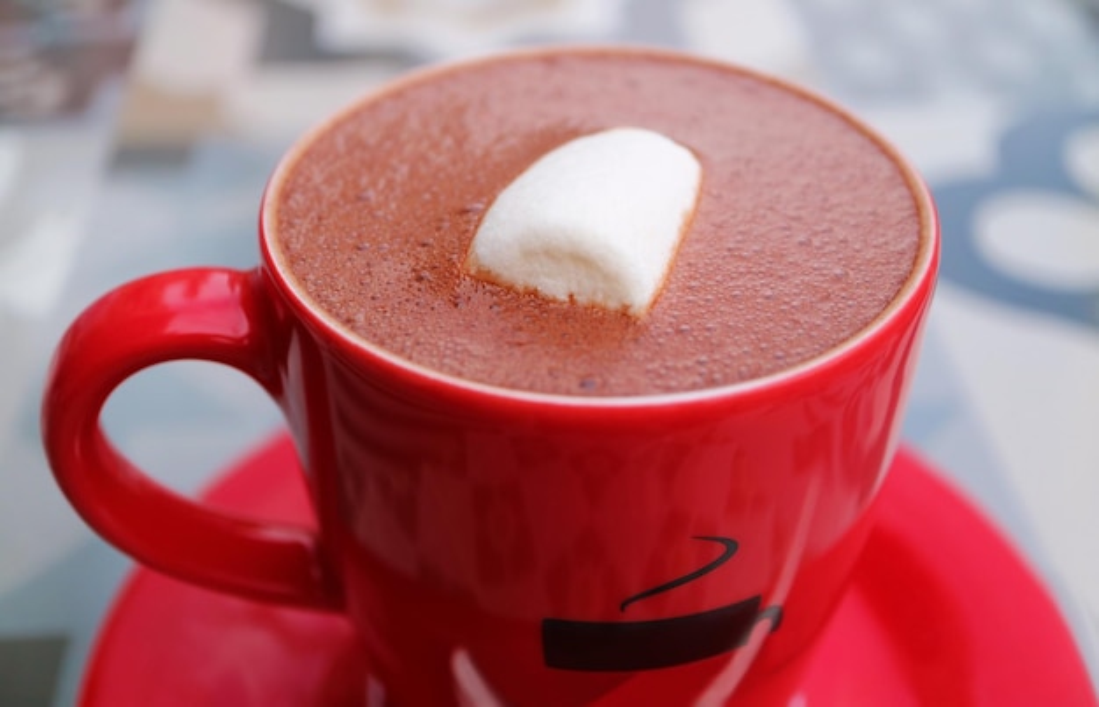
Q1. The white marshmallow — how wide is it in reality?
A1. Around 2.2 centimetres

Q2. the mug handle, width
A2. Around 3.0 centimetres

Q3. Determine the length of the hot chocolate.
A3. Around 8.4 centimetres

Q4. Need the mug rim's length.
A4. Around 7.9 centimetres

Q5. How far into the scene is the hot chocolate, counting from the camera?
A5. Around 20.0 centimetres

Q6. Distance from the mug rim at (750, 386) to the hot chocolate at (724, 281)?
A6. Around 2.4 centimetres

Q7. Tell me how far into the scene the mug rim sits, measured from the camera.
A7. Around 18.0 centimetres

